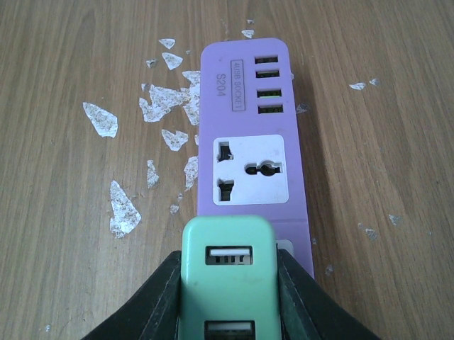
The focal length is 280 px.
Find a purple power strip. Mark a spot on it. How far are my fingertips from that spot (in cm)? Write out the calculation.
Where the fingertips would meet: at (229, 266), depth ≈ 9.6 cm
Purple power strip: at (242, 67), depth ≈ 14.6 cm
Ahead = object depth - fingertip depth = 14.6 - 9.6 = 5.0 cm
Right of the fingertips ≈ 0.7 cm
Down from the fingertips ≈ -8.7 cm
Distance = √(ahead² + right² + down²) = √(5.0² + 0.7² + (-8.7)²) = 10.1 cm
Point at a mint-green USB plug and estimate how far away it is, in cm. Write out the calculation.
Location: (229, 301)
Edge pixels: (181, 278), (277, 278)
Span in pixels = 277 - 181 = 96 px
True span ≈ 2.4 cm
Distance from the camera = focal length · true span / span in pixels = 280 · 2.4 / 96 = 7.0 cm
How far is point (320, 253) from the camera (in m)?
0.142
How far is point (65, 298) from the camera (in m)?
0.146
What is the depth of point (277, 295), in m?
0.069
